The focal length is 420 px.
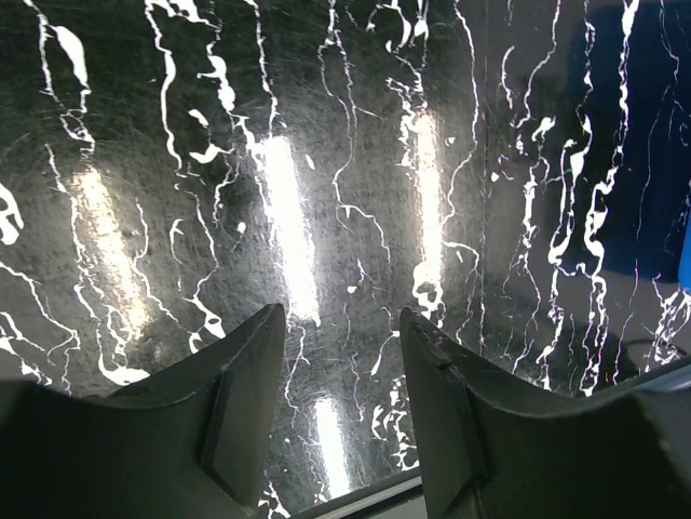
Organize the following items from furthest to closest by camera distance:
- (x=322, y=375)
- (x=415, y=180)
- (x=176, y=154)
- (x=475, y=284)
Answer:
(x=475, y=284)
(x=322, y=375)
(x=415, y=180)
(x=176, y=154)

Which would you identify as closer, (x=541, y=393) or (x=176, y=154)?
(x=541, y=393)

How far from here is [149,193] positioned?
24.0cm

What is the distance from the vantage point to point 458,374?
8.8cm

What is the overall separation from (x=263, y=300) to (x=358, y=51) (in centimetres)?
16.8

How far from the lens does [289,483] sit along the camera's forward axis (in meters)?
0.346

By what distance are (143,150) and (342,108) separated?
119mm

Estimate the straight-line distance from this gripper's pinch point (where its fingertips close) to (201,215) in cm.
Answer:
14.3

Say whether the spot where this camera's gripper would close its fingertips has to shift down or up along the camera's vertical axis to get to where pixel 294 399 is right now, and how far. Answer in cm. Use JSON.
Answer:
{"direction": "down", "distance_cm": 8.4}

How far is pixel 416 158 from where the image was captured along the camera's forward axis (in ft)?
0.948

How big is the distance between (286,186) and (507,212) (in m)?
0.177

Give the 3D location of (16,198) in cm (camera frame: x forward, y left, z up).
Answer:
(21.9, 17.4, 3.4)

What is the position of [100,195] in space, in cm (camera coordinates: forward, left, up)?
(23.2, 13.7, 3.8)

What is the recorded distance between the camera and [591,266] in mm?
383

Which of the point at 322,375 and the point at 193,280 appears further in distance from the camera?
the point at 322,375

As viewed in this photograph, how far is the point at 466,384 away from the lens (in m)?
0.082

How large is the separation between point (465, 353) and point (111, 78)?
0.223m

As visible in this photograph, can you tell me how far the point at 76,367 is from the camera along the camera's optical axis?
0.844 feet

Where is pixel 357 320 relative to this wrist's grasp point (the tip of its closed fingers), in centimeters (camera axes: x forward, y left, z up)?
(16.7, -1.0, -2.3)

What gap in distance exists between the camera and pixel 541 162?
32.6cm

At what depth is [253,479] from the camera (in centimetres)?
10.5

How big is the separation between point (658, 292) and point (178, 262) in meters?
0.458

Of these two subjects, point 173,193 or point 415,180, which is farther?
point 415,180

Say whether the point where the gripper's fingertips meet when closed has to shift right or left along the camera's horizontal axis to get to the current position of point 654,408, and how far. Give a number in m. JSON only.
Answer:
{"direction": "right", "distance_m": 0.027}

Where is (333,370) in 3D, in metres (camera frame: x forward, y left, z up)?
(0.323, 0.011, -0.082)

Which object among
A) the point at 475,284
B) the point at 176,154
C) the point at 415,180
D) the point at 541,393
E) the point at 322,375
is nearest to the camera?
the point at 541,393

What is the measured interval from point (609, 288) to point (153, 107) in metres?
0.412
